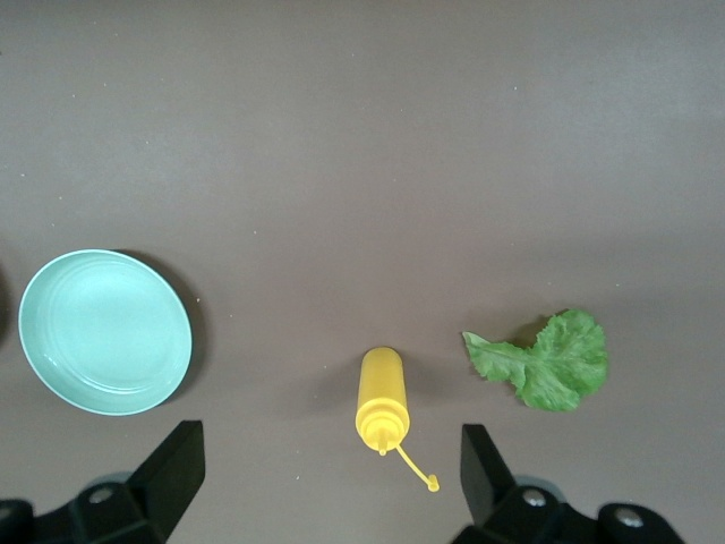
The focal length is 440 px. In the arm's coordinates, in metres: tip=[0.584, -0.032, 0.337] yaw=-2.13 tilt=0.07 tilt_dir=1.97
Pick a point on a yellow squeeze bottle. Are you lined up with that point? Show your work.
Yellow squeeze bottle: at (381, 419)
Spot straight below the gripper: (364, 275)
Error right in the image ≈ 0.019 m
Error up in the image ≈ -0.096 m
Image right, in the arm's axes = (cos(yaw), sin(yaw)) = (cos(-2.13), sin(-2.13)) = (-0.531, -0.848)
Image up, in the arm's axes = (-sin(yaw), cos(yaw)) = (0.848, -0.531)
Move = error right × image right + error up × image up = 0.019 × (-0.531, -0.848) + (-0.096) × (0.848, -0.531) = (-0.091, 0.035) m
Target = tip + move = (0.584, -0.032) + (-0.091, 0.035) = (0.493, 0.003) m
Distance to move = √((-0.091)² + 0.035²) = 0.097 m
Lined up (within 0.02 m)? 0.097 ≥ 0.02, so no
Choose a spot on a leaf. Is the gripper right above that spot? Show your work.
Leaf: at (562, 368)
Spot straight below the gripper: (364, 275)
Error right in the image ≈ 0.226 m
Error up in the image ≈ -0.107 m
Image right, in the arm's axes = (cos(yaw), sin(yaw)) = (cos(-2.13), sin(-2.13)) = (-0.531, -0.848)
Image up, in the arm's axes = (-sin(yaw), cos(yaw)) = (0.848, -0.531)
Move = error right × image right + error up × image up = 0.226 × (-0.531, -0.848) + (-0.107) × (0.848, -0.531) = (-0.211, -0.135) m
Target = tip + move = (0.584, -0.032) + (-0.211, -0.135) = (0.373, -0.167) m
Distance to move = √((-0.211)² + (-0.135)²) = 0.250 m
Lined up (within 0.02 m)? 0.250 ≥ 0.02, so no
